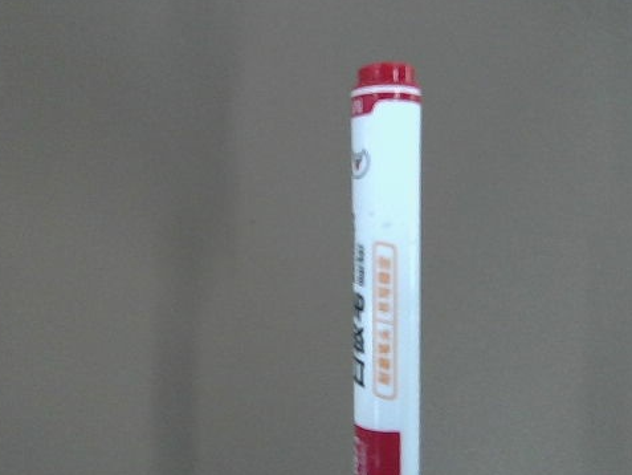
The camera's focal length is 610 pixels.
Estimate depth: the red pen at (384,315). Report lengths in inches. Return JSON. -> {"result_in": 5.0}
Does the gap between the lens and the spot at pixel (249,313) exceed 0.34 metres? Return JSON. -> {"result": false}
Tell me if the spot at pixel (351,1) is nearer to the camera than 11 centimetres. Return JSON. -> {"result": false}
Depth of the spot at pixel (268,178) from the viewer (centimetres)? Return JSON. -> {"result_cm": 26.2}
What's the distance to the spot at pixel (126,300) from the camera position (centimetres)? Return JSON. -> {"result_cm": 26.1}
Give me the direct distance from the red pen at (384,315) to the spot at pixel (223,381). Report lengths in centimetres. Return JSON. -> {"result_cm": 15.6}
